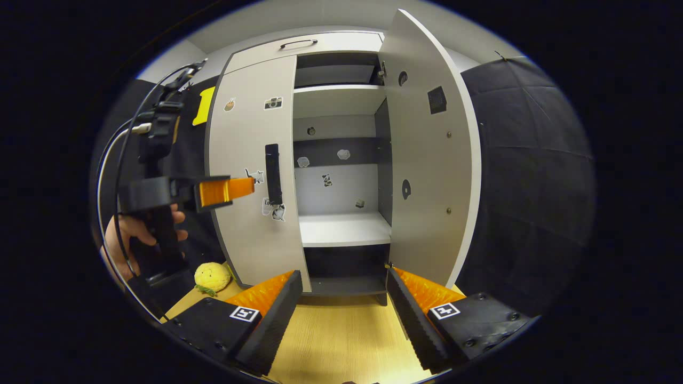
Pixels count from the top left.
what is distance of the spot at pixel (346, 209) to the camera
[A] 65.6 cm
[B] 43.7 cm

A

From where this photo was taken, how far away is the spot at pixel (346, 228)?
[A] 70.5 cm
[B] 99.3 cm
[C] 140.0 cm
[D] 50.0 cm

D

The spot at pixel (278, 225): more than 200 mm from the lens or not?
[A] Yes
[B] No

A

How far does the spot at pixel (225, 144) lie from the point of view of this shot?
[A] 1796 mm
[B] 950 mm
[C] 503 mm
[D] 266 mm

D

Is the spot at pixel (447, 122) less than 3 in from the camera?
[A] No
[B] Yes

A

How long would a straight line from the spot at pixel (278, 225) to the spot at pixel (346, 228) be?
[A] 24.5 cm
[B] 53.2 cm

A

